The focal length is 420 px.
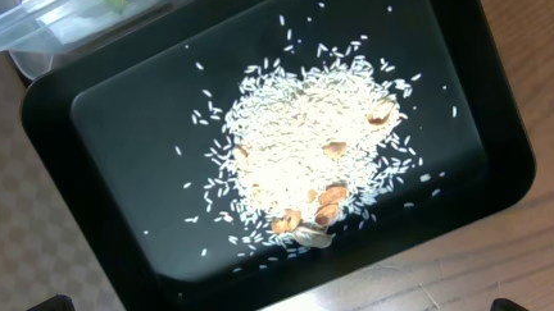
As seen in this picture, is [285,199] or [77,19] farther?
[285,199]

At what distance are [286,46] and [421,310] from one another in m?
0.21

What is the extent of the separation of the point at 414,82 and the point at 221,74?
0.13 meters

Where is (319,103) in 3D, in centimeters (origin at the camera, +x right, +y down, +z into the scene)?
(2.8, -3.4, 27.5)

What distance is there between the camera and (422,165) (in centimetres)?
28.4

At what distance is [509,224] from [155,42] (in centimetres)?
27.0

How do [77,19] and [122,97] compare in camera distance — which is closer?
[77,19]

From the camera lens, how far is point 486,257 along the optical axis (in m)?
0.29

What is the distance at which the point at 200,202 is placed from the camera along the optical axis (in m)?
0.29

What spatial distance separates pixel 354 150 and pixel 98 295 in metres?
0.22

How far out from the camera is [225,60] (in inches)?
10.95

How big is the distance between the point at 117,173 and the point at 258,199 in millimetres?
101

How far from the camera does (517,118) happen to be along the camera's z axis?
0.784 feet

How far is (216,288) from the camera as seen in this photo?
0.980 feet

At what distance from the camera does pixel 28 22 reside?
192 mm

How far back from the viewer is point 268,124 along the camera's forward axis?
27.9 cm

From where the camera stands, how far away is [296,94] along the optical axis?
276 millimetres

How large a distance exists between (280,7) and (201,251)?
0.17 metres

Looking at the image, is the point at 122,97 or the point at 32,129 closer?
the point at 32,129

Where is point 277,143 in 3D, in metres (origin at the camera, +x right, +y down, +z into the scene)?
(0.000, -0.007, 0.279)

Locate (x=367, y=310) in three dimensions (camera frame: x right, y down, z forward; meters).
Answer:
(0.067, 0.115, 0.302)
